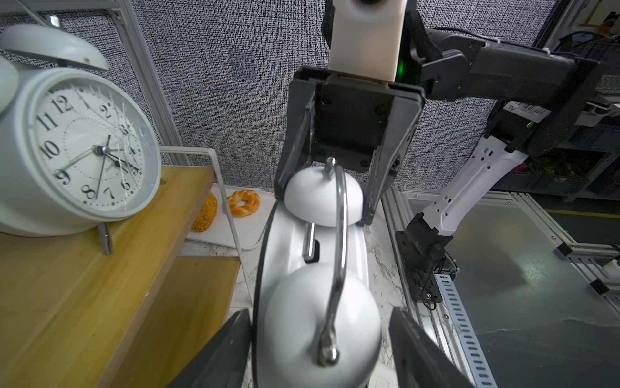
Q: the move, not forward, that aims the claw at the small white clock located at 80,159?
1) right: 16.7cm, up: 4.2cm 2) right: 16.7cm, down: 4.2cm 3) left: 16.7cm, up: 4.2cm 4) left: 16.7cm, down: 4.2cm
A: 3)
Q: Looking down the gripper's axis, how far ahead of the tips is the small white clock located at 80,159?
1) 8.5cm 2) 2.5cm 3) 15.8cm 4) 4.6cm
A: 1)
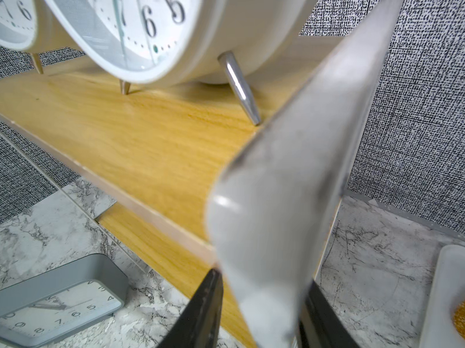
Q: the move, not forward, that aims the claw at the small white rounded-square clock located at 47,307?
1) right: 30.3cm, down: 20.6cm 2) left: 30.3cm, up: 20.6cm 3) left: 30.3cm, down: 20.6cm 4) right: 30.3cm, up: 20.6cm
A: 3)
Q: Looking down the gripper's axis, how far ahead of the tips is the small white rounded-square clock located at 47,307?
1) 35.1cm 2) 10.3cm 3) 19.0cm 4) 64.8cm
A: 2)
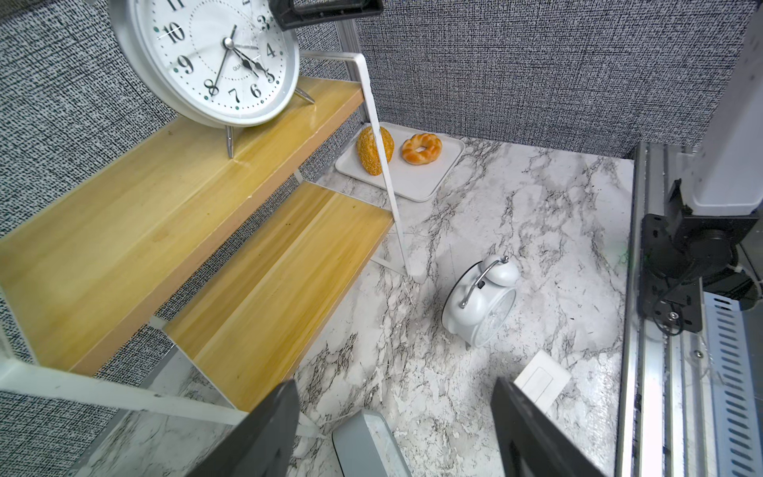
Q: the move, not forward, that aims the claw at the small white clock located at 210,53?
1) right: 12.7cm, up: 11.5cm 2) right: 12.7cm, down: 11.5cm 3) left: 12.7cm, down: 11.5cm 4) left: 12.7cm, up: 11.5cm
A: 4)
Q: Looking down the gripper's axis, how far ahead of the tips is the small white clock located at 210,53?
1) 28.3cm 2) 16.2cm 3) 9.3cm
A: 2)
